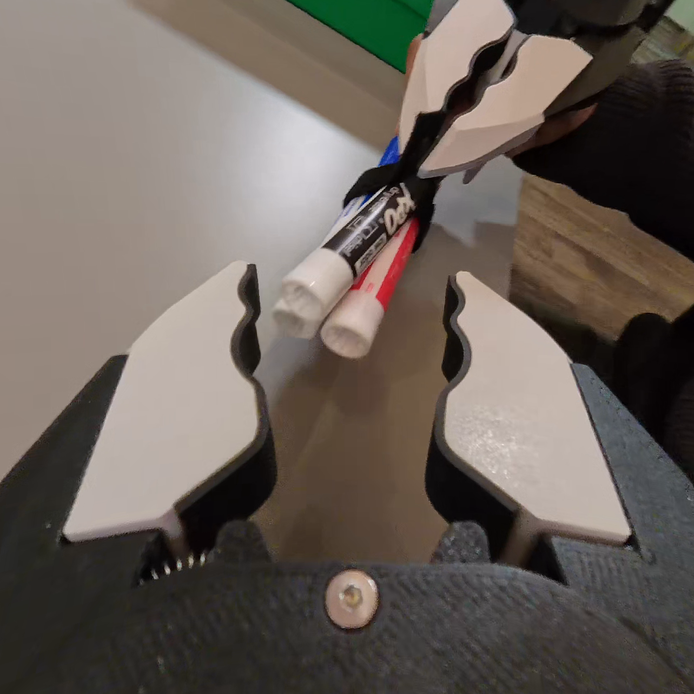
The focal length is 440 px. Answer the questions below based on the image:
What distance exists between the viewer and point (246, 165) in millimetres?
259

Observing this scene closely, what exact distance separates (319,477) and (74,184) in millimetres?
182

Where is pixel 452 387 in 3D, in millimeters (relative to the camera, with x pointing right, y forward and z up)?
(21, 87, -8)

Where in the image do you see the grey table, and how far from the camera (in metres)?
[8,176], 0.199 metres

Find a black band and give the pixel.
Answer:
[393,176]

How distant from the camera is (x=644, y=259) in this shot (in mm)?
1869

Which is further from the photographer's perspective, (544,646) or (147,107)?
(147,107)

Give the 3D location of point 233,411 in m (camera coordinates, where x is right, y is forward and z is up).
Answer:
(-0.020, 0.081, -0.011)

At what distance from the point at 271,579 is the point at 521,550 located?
3.7 cm

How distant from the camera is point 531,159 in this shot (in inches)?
11.99

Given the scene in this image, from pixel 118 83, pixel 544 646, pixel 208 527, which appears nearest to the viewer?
pixel 544 646

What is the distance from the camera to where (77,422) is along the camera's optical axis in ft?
0.261

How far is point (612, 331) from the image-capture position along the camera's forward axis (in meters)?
1.528

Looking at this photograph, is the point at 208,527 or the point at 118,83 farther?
the point at 118,83

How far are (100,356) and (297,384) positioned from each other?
0.269 ft

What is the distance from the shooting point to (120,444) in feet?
0.248

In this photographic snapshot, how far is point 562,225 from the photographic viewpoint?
5.738 ft

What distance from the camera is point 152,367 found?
9.1 cm
